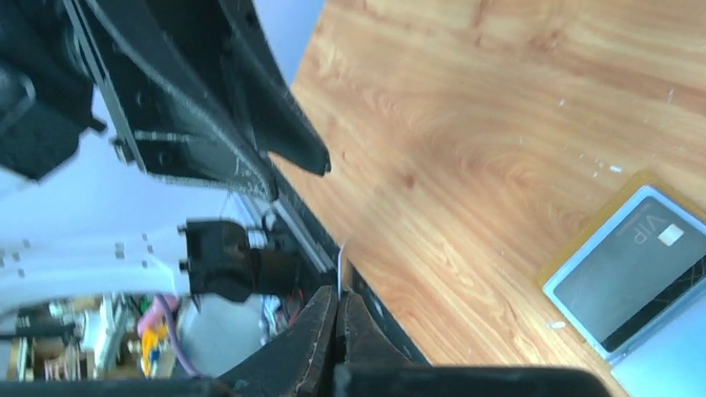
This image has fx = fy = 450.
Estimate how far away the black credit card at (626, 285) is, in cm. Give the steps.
True size ~ 8.5 cm
Edges: (584, 327), (689, 224)
Size in the image = sqrt((689 - 584)**2 + (327 - 224)**2) = 147 px
Depth = focal length * true size / size in the image = 450 * 8.5 / 147 = 26.0 cm
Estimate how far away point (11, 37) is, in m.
0.252
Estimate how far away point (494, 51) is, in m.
0.394
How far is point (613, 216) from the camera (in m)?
0.285
